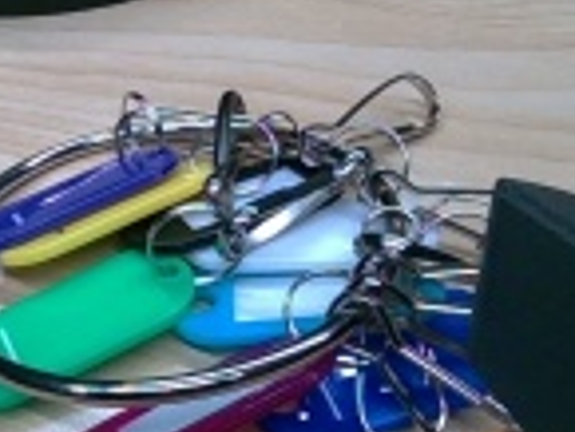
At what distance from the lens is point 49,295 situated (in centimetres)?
15.4

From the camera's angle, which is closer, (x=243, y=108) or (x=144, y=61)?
(x=243, y=108)

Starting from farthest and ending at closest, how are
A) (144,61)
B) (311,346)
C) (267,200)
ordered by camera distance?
(144,61)
(267,200)
(311,346)

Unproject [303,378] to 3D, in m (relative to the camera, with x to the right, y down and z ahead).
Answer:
(0.002, 0.024, 0.129)

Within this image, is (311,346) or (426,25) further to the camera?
(426,25)

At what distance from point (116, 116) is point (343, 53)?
59 mm

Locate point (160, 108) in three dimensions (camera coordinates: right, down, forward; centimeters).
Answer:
(-2.7, -2.3, 18.4)

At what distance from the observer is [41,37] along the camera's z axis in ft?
0.736

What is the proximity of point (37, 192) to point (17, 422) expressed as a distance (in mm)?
57

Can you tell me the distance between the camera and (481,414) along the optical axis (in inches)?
5.67

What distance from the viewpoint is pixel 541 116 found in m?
0.205

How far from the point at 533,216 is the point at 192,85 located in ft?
0.428

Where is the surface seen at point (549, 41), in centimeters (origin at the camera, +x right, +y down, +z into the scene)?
(6.1, -4.2, 22.6)

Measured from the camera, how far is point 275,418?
0.140 meters

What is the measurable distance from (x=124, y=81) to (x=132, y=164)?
41 mm

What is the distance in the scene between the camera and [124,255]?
0.525 feet

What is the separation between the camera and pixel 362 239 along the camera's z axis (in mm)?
146

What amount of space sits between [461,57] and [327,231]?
0.077 m

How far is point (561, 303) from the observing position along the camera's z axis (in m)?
0.089

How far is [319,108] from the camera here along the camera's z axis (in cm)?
20.5

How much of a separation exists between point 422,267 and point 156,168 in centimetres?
5.6

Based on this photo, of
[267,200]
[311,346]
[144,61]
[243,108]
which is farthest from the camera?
[144,61]

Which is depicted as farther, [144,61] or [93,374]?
[144,61]
